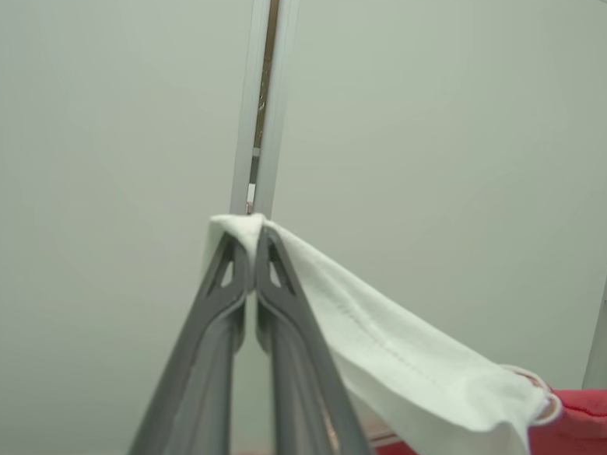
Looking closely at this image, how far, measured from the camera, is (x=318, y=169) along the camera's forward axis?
0.755 m

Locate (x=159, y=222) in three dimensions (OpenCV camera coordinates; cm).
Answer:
(-25.3, -1.0, 64.0)

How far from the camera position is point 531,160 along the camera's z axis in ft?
3.158

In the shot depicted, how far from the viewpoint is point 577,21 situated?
3.164ft

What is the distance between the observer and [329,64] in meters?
0.735

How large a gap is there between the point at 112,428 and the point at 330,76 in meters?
0.778

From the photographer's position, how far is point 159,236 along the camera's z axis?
2.109 ft

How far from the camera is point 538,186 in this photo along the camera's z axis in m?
0.980

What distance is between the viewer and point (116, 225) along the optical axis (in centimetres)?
61.1

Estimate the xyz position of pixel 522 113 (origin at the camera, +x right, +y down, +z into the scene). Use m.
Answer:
(0.489, -0.258, 0.933)

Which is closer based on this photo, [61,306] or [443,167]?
[61,306]

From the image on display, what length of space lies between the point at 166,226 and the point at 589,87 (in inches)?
41.33

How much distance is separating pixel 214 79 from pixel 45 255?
419mm

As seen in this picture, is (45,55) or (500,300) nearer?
(45,55)

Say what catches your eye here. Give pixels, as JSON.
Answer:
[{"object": "white cloth", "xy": [401, 372]}]

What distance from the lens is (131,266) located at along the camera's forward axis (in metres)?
0.630

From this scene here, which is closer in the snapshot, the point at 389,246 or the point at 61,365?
the point at 61,365

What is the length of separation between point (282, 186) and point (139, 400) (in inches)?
18.93
